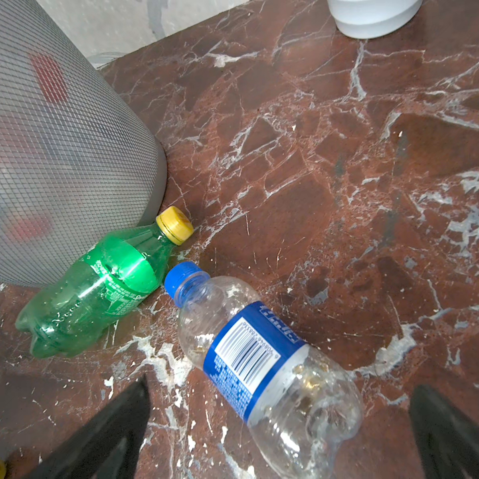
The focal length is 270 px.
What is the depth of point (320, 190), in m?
0.24
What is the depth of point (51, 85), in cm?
20.1
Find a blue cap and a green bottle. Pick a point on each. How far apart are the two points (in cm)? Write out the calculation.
Blue cap: pixel (178, 283), depth ≈ 20.0 cm
Green bottle: pixel (119, 272), depth ≈ 21.6 cm
Offset across the image ≈ 5.3 cm
Depth offset = 21.6 - 20.0 = 1.6 cm
Straight-line distance = √(offset across the image² + depth offset²) = √(5.3² + 1.6²) = 5.5 cm
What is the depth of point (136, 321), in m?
0.26
